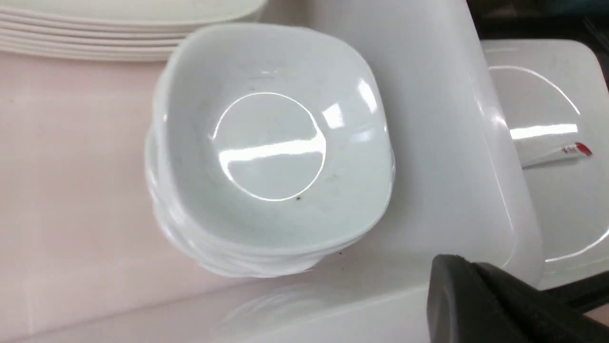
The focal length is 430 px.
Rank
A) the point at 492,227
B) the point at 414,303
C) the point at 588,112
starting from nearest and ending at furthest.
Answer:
1. the point at 414,303
2. the point at 492,227
3. the point at 588,112

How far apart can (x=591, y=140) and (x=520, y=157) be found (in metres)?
0.102

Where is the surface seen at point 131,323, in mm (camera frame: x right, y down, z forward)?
(-110, 92, 271)

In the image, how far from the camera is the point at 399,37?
280 millimetres

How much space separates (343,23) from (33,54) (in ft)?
0.709

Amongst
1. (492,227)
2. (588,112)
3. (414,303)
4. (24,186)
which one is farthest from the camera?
(588,112)

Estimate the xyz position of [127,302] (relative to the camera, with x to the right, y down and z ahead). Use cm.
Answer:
(-11.3, 7.9, 27.4)

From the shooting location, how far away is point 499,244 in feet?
0.723

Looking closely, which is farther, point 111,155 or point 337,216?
point 111,155

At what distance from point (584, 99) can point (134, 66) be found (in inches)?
17.70

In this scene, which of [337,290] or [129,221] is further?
[129,221]

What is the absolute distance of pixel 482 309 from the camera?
7.7cm

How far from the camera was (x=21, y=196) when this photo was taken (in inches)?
10.69

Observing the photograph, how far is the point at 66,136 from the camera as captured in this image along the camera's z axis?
0.950 feet

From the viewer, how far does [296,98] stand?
25.4cm

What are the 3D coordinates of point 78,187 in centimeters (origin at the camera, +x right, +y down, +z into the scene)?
(-14.9, 0.7, 28.3)

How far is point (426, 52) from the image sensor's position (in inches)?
10.21

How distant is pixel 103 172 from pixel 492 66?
1.199ft

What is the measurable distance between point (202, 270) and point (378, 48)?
195 millimetres

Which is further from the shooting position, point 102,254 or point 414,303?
point 102,254

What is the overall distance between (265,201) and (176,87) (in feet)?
0.242

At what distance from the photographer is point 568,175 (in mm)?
429

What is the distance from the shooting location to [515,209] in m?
0.223
